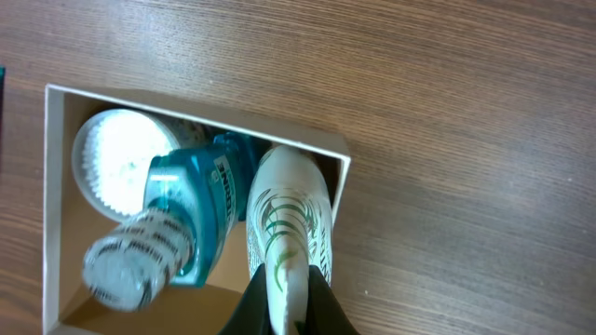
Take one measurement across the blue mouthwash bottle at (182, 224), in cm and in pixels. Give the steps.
Physical size ≈ 4.8 cm
Opposite edges: (144, 197), (221, 251)
Size in the image = sqrt((221 - 144)^2 + (251 - 197)^2) = 94 px
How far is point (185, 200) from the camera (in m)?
0.146
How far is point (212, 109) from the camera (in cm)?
24.9
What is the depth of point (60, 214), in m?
0.201
